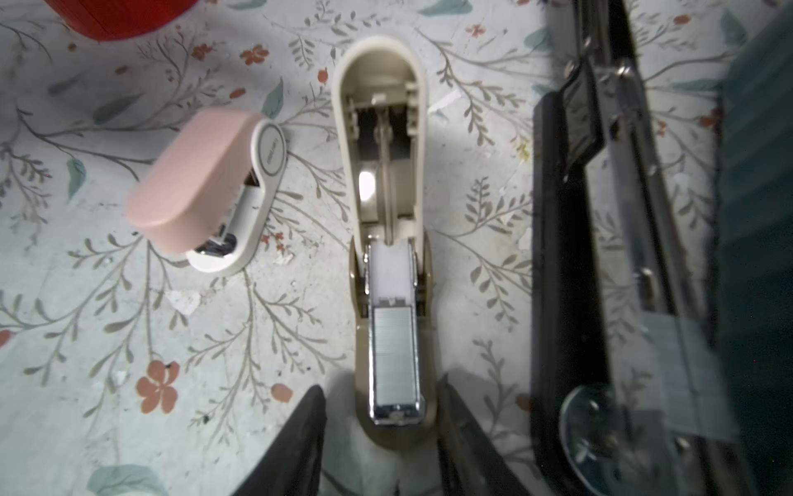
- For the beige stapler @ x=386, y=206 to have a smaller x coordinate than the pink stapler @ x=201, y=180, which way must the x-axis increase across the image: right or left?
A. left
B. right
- A. left
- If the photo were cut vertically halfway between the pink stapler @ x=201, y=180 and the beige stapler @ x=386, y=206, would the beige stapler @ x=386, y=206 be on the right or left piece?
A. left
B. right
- B. right
